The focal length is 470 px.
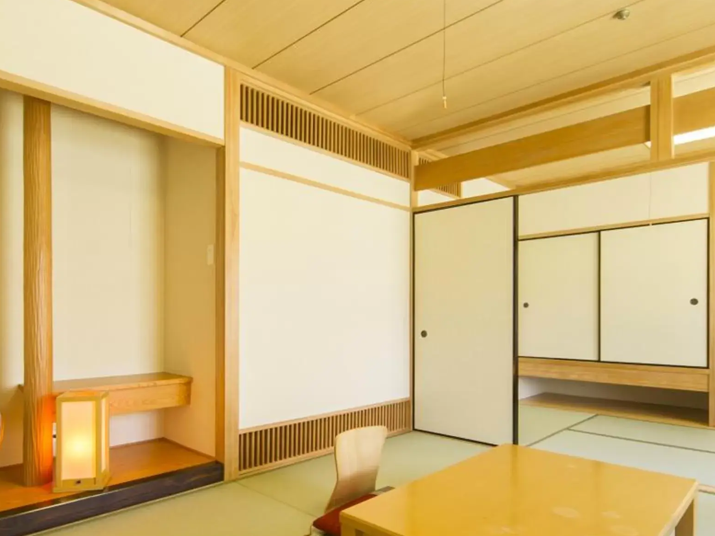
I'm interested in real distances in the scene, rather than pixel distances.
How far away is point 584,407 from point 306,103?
192 inches

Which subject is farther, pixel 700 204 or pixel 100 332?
pixel 700 204

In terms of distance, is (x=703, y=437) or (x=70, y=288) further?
(x=703, y=437)

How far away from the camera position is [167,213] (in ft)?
11.8

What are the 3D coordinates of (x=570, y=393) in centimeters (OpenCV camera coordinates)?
(293, 186, 698)

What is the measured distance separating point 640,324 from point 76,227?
5635 mm

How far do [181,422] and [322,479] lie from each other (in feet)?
3.75

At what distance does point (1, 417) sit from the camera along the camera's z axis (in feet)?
8.65

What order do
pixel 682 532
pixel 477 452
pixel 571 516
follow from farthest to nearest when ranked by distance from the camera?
pixel 477 452 → pixel 682 532 → pixel 571 516

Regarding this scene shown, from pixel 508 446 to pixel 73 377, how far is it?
2.81m

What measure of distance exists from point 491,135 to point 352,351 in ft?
8.05

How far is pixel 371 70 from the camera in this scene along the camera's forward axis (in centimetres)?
350

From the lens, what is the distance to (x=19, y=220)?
9.17ft

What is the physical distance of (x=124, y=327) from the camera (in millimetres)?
3286

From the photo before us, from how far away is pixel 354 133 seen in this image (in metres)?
4.27

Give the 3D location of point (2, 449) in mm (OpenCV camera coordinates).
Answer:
(-2267, 1156, 2616)

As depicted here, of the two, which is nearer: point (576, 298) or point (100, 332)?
point (100, 332)

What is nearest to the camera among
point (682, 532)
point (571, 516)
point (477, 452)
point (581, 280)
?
point (571, 516)

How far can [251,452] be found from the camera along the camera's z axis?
3.15m

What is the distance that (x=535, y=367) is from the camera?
623cm

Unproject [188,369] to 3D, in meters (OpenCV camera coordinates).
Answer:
(-1.28, 0.77, 3.28)

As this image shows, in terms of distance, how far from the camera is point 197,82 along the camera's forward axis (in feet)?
10.0

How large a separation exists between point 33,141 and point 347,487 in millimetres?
2613
